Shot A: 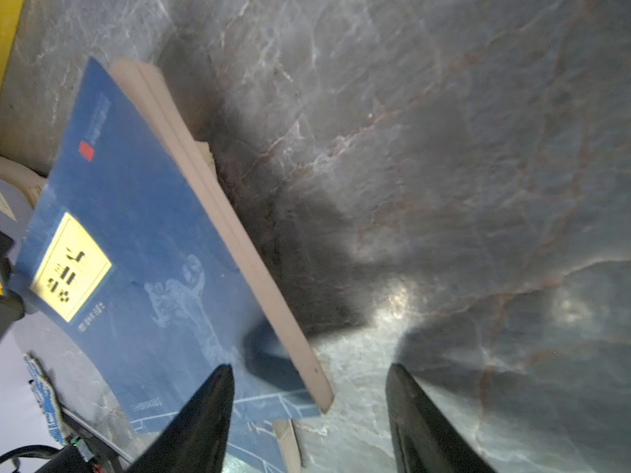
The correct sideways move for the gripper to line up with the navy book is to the left.
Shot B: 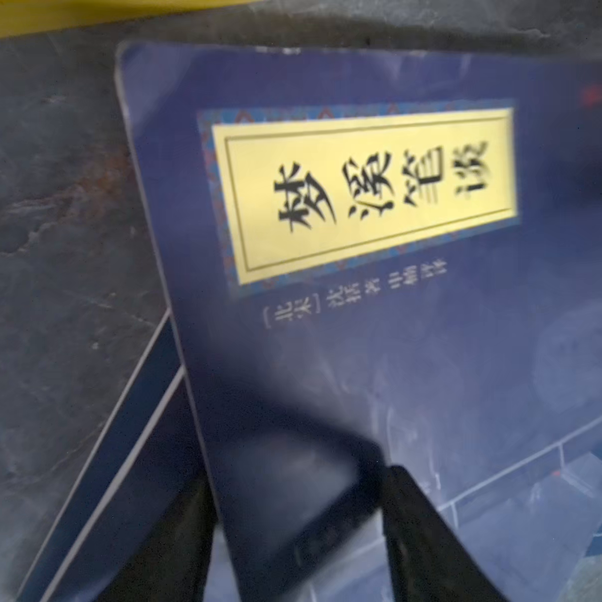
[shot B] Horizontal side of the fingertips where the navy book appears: right
